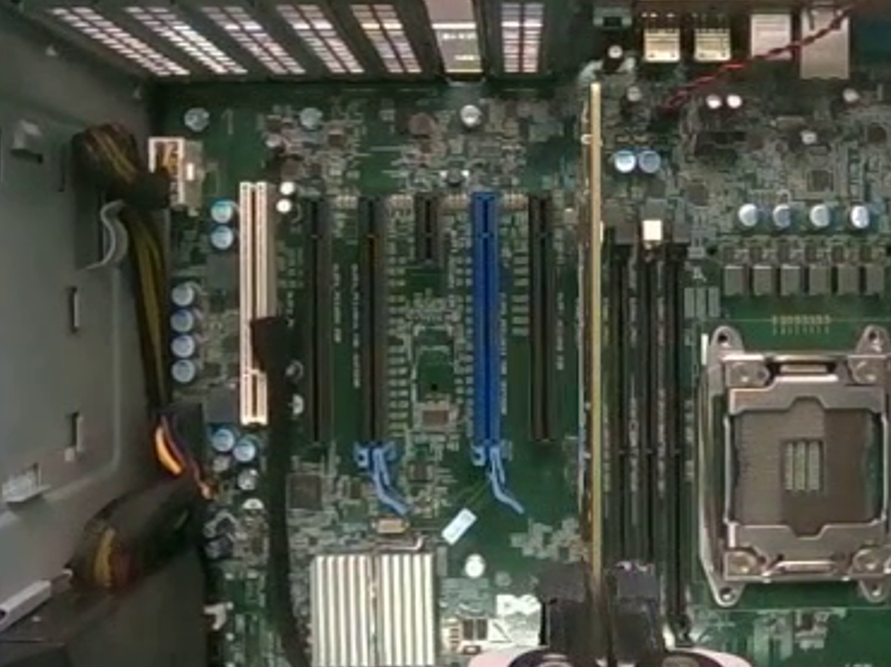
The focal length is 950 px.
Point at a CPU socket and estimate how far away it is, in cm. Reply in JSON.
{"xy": [803, 473], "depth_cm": 34.7}
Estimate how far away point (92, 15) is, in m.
0.255
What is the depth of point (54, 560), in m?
0.269
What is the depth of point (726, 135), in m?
0.336
